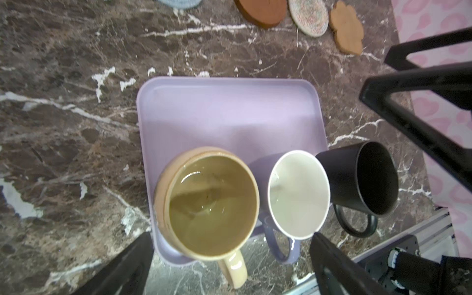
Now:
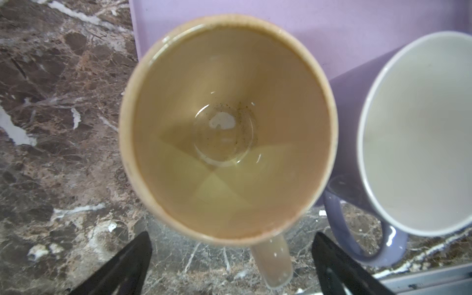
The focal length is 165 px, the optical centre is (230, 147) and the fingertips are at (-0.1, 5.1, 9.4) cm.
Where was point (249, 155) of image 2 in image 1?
[216, 205]
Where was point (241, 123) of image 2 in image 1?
[210, 184]
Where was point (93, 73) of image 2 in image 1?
[102, 155]
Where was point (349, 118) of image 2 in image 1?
[263, 184]
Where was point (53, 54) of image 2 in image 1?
[69, 143]
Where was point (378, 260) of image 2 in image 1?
[289, 258]
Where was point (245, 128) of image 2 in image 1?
[212, 186]
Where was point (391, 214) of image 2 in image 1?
[287, 232]
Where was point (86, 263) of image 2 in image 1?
out of view
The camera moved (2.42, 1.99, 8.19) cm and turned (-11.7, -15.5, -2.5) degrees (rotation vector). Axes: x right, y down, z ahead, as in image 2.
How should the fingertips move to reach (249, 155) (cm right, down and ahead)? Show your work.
In image 1: (216, 205)
Lens distortion: small, but non-square pixels can throw off triangulation
Estimated depth ~ 13.3 cm
Right of the camera = (x - centre x) * depth / focal length = (249 - 230) * 13.3 / 165 = 1.5 cm
Down from the camera = (y - centre y) * depth / focal length = (155 - 147) * 13.3 / 165 = 0.6 cm
Offset = (right, down, depth) - fingertips = (1.5, 0.6, 13.3) - (-0.1, 5.1, 9.4) = (1.6, -4.5, 3.9) cm
Between the fingers? no
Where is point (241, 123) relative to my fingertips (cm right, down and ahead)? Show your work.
In image 1: (210, 184)
Lens distortion: small, but non-square pixels can throw off triangulation
Estimated depth ~ 13.5 cm
Right of the camera ~ 1.0 cm
Down from the camera ~ -1.8 cm
Offset = (right, down, depth) - fingertips = (1.0, -1.8, 13.5) - (-0.1, 5.1, 9.4) = (1.1, -6.9, 4.1) cm
Between the fingers? no
